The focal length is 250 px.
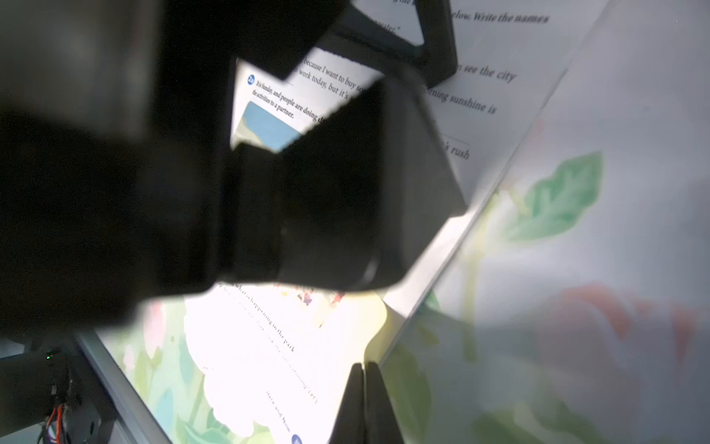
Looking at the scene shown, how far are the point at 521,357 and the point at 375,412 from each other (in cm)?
5.9

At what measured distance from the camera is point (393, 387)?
10.9cm

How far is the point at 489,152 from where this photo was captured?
0.098m

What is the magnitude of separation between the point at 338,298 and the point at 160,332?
6.48 inches

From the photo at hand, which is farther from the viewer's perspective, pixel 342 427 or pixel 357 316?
pixel 357 316

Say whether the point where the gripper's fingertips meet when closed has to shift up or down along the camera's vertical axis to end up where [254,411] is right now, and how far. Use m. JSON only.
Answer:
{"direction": "down", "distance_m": 0.047}

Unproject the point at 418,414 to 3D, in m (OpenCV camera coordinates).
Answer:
(0.026, 0.073, 0.104)

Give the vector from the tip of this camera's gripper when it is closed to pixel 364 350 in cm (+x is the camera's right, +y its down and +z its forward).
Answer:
(0.3, 0.2, 1.9)

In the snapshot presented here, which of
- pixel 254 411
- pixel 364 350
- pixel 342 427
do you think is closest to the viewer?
pixel 342 427

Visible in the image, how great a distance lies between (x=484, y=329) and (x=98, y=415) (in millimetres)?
303

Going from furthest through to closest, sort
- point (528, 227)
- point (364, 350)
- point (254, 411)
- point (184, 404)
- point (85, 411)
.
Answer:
point (85, 411) > point (184, 404) > point (254, 411) > point (364, 350) > point (528, 227)

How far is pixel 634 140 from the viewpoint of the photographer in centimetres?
8.1

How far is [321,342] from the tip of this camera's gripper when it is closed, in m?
0.034

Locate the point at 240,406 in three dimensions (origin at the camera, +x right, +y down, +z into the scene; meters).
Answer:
(-0.069, 0.099, 0.148)

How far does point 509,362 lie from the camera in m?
0.092

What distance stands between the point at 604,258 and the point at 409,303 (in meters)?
0.067

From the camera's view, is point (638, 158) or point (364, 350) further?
point (364, 350)

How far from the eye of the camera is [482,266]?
0.319 ft

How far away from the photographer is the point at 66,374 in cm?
23.8

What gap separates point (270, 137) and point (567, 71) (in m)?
0.136

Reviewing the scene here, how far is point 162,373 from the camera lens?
18.6 cm

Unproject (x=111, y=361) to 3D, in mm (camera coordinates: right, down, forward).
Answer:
(-219, 111, 223)

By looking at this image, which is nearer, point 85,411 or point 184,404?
point 184,404

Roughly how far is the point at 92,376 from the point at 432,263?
1.054 feet

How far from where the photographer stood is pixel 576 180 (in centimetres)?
8.7

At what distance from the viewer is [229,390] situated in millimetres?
153

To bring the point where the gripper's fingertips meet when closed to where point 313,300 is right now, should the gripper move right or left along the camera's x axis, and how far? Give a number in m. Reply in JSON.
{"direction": "left", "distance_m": 0.022}
